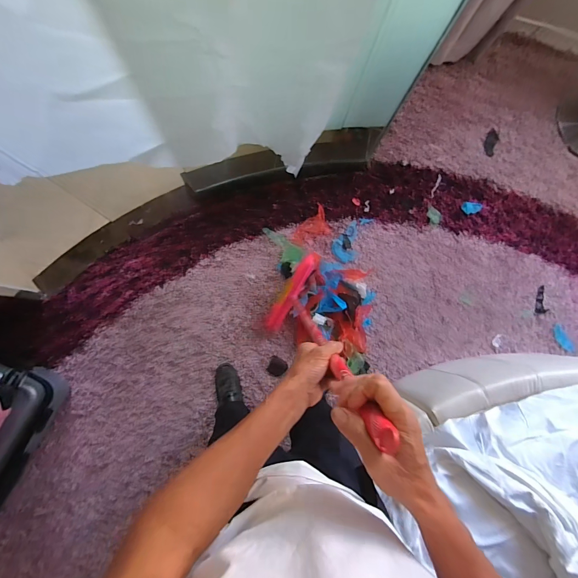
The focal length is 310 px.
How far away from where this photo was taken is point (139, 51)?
1.642ft

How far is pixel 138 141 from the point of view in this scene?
0.673m

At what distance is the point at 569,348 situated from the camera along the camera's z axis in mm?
1298

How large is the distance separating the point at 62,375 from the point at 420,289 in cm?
143.1

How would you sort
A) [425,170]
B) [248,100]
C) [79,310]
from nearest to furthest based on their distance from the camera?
[248,100], [79,310], [425,170]

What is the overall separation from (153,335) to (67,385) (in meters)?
0.347

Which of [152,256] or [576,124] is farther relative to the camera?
[576,124]

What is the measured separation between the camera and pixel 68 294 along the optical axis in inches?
46.52

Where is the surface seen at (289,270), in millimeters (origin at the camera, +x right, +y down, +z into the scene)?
(3, -75, 1229)

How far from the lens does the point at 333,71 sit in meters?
0.686

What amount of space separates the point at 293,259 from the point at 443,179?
2.500 ft

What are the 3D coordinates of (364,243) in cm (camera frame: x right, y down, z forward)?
(31.7, -19.2, 129.6)

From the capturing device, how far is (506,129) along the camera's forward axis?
141.8cm

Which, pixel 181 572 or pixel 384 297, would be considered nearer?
pixel 181 572

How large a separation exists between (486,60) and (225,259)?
4.937 feet

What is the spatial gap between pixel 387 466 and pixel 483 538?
26.05 inches

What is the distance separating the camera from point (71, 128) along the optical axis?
0.606 meters

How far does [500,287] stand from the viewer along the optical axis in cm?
132.6

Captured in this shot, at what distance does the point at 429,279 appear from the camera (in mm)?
1295

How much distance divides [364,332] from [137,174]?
1.222 metres

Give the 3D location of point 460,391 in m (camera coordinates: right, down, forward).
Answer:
(0.526, 0.314, 0.946)

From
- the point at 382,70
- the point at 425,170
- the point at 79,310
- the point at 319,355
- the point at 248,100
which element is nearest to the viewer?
the point at 319,355

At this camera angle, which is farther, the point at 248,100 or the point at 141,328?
the point at 141,328
